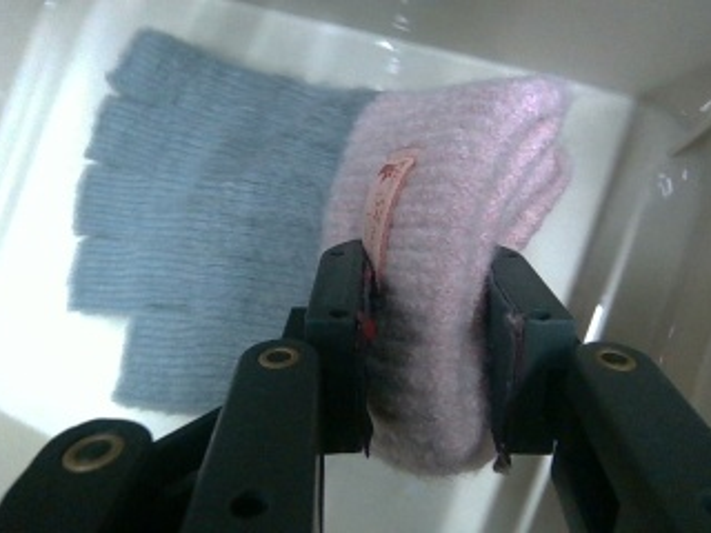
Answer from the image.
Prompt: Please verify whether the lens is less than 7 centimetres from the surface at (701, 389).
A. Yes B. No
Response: B. No

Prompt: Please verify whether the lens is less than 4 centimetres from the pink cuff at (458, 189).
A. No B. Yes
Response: A. No

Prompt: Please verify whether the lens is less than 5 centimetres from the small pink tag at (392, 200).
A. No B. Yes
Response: A. No

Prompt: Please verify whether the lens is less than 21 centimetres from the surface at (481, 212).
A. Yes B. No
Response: A. Yes

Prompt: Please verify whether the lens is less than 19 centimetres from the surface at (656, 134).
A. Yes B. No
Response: A. Yes

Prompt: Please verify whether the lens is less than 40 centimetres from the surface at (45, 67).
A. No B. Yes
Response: B. Yes

